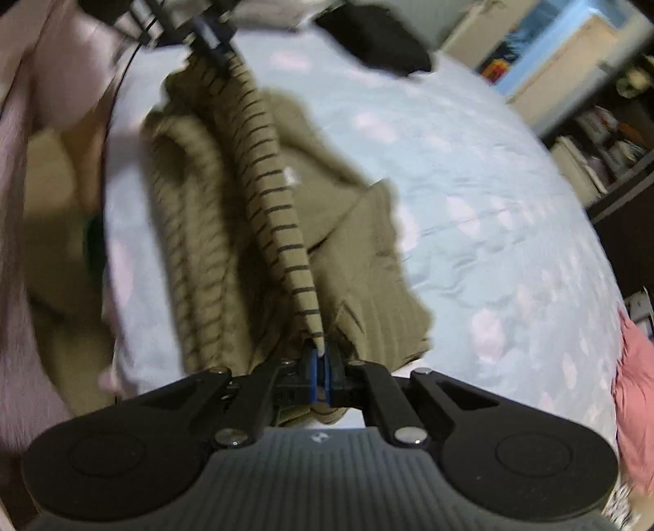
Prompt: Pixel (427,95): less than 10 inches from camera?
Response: nope

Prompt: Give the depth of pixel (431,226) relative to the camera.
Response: It's roughly 36.4 centimeters from the lens.

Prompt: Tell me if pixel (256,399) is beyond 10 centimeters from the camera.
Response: nope

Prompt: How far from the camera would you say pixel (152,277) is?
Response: Around 20.9 centimeters.

